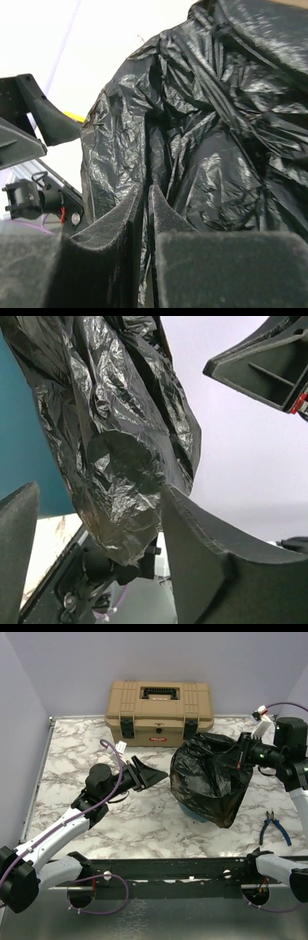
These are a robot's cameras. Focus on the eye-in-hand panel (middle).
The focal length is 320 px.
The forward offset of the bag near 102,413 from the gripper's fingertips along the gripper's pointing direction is 4.2 centimetres.
